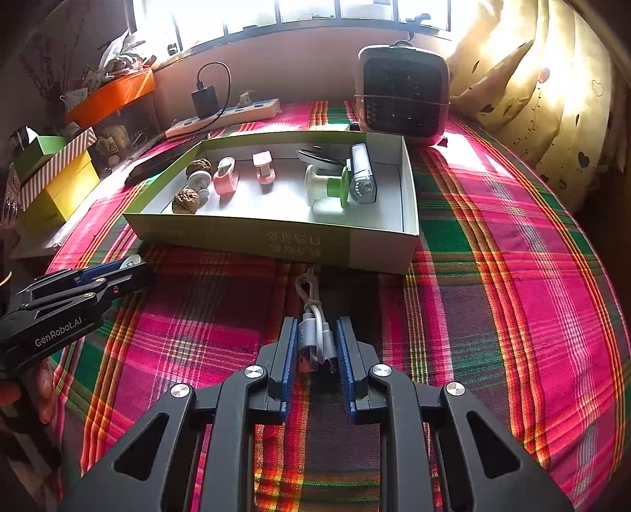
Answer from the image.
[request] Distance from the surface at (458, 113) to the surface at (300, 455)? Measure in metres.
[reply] 0.625
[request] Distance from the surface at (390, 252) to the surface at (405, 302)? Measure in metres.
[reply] 0.032
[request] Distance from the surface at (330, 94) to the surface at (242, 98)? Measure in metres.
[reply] 0.215
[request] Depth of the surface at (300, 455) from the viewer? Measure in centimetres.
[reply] 8.8
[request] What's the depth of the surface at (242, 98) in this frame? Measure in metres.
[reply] 0.401
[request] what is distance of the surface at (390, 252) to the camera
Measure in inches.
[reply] 5.3
